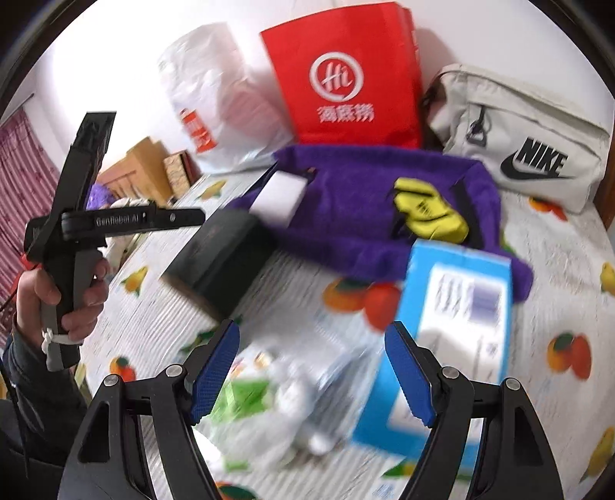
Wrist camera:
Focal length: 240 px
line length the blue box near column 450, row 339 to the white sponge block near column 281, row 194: 0.257 metres
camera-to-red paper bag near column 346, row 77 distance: 0.273 metres
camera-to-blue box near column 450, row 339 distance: 0.126 metres
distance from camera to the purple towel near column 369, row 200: 0.308 metres
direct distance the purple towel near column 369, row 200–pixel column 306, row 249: 0.122 metres
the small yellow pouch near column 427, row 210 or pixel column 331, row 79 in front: the small yellow pouch near column 427, row 210
